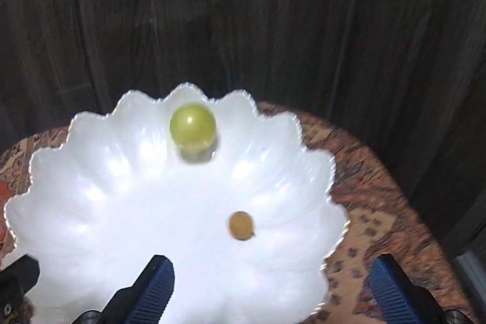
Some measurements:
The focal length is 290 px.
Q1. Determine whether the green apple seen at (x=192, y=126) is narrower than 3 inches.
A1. Yes.

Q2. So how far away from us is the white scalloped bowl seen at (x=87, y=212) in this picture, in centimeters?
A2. I'd estimate 24.3 centimeters.

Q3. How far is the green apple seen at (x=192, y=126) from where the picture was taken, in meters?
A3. About 0.265 meters from the camera.

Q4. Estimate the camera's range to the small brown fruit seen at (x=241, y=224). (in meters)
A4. Roughly 0.246 meters.

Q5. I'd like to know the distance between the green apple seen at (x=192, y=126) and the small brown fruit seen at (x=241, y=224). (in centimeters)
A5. Approximately 10.2 centimeters.

